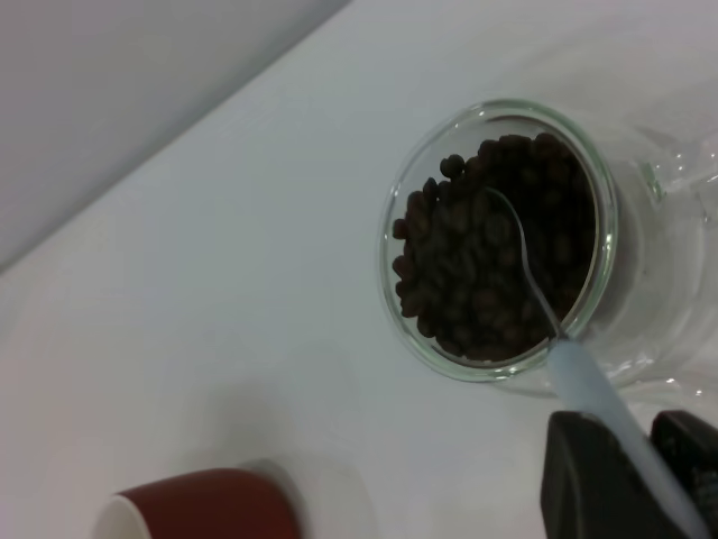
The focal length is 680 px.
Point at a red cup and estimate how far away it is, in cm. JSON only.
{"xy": [222, 502], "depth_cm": 34.7}
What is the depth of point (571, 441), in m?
0.111
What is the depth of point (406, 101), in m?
0.351
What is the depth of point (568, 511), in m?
0.107
